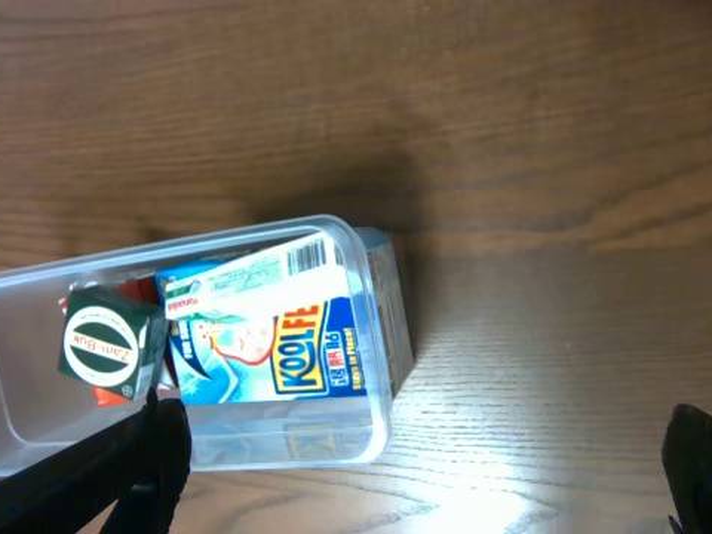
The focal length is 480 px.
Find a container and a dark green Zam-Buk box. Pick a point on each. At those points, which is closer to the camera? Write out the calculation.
Container: pixel (30, 413), depth ≈ 36.2 cm
Dark green Zam-Buk box: pixel (114, 325), depth ≈ 32.0 cm
Comparison: 32.0 < 36.2
Closer to the camera: dark green Zam-Buk box
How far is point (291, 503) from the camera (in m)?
0.383
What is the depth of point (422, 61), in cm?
31.3
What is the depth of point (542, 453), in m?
0.329
